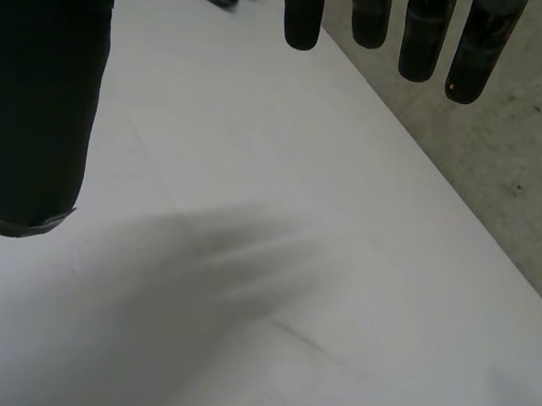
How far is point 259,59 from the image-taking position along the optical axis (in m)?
0.514

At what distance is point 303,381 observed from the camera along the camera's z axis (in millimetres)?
253

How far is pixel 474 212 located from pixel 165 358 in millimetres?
598

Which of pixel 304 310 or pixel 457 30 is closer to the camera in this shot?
pixel 304 310

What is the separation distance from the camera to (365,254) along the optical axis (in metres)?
0.382

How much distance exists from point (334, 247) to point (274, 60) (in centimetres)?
29.1

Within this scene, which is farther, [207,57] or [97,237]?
[207,57]

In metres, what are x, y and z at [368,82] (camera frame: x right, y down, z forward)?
(0.178, -0.221, 0.765)

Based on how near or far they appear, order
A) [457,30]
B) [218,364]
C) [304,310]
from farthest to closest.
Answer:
[457,30]
[304,310]
[218,364]

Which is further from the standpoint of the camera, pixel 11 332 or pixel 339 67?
pixel 339 67

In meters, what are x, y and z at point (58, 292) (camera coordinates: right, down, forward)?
(-0.098, 0.042, 0.200)

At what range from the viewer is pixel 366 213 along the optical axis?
43.3cm

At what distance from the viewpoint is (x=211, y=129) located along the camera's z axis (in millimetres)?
357

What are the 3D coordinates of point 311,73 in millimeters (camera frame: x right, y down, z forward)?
(57, -183, 594)

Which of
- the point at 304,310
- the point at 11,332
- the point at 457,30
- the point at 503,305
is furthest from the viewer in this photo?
the point at 457,30

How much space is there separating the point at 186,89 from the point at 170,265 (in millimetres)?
186

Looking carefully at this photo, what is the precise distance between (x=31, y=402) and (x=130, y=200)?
12.1 centimetres

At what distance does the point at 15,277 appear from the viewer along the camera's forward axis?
192mm

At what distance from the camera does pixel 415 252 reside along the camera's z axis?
0.446m

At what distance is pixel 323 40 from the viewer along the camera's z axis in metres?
0.753

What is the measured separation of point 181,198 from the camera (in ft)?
0.938

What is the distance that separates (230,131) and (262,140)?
37 millimetres

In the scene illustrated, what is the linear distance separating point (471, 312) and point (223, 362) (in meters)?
0.322
